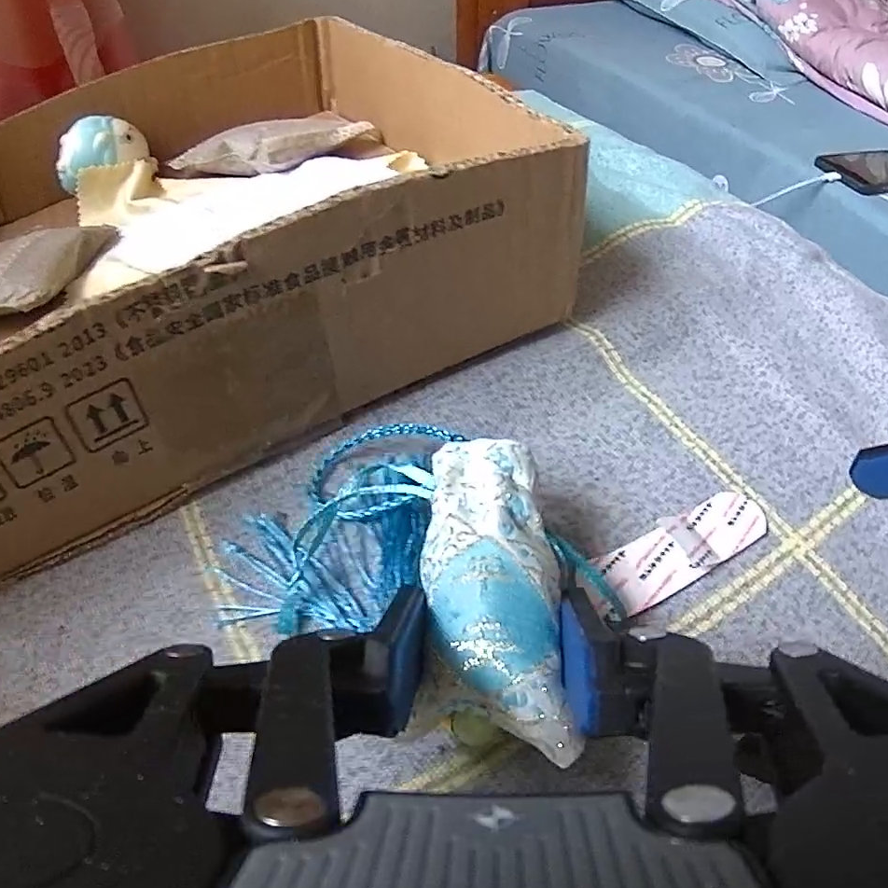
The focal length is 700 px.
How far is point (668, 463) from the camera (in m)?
0.215
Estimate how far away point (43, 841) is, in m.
0.046
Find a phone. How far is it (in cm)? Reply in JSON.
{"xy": [871, 172], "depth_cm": 62.8}
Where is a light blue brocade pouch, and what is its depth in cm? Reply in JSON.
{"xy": [489, 559], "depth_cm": 14.3}
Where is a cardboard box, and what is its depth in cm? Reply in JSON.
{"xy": [316, 335], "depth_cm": 18.9}
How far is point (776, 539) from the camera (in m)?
0.196
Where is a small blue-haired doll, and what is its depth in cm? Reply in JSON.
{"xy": [97, 148], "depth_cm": 27.5}
